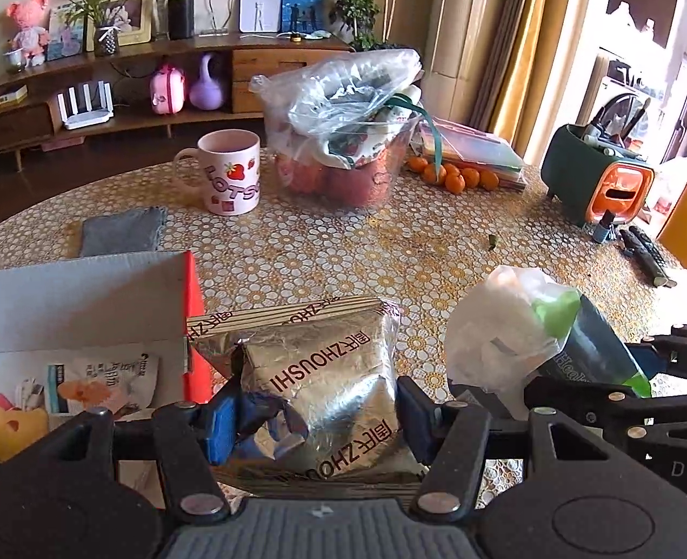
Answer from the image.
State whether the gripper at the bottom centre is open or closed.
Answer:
Partly open, around an object
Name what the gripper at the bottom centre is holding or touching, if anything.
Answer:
A shiny gold foil packet
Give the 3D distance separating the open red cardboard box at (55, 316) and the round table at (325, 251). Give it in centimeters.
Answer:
31.2 cm
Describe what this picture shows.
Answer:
A gripper holds a shiny foil packet above a floral-patterned table with a mug, a clear container of fruit, an open box and other household items, with a wooden cabinet behind.
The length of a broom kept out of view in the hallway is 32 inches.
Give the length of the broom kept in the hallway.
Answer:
The broom is 32 inches long.
